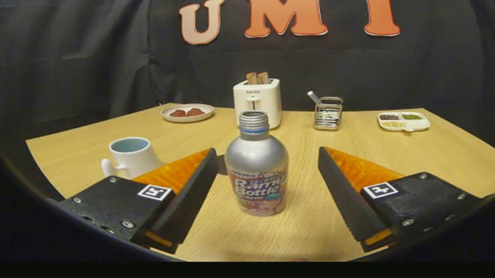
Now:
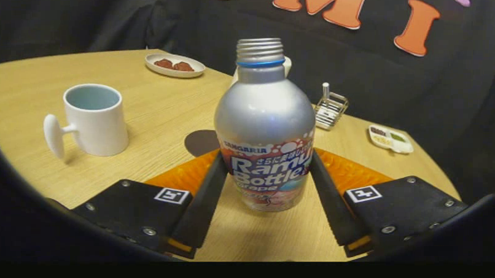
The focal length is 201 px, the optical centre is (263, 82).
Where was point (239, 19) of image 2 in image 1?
[225, 58]
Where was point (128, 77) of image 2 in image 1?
[153, 130]
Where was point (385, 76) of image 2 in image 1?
[372, 63]
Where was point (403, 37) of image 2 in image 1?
[371, 24]
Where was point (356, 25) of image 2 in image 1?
[324, 30]
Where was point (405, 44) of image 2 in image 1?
[376, 30]
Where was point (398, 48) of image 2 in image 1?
[372, 36]
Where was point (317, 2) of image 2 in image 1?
[281, 21]
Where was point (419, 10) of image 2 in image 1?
out of view
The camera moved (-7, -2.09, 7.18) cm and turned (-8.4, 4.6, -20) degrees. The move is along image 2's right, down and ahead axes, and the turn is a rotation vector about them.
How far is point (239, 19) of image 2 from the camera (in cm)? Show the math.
In image 1: (225, 58)
Lens distortion: too large to triangulate
Depth ~ 80.5 cm
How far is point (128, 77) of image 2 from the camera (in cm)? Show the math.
In image 1: (153, 130)
Lens distortion: too large to triangulate
Depth ~ 42.8 cm
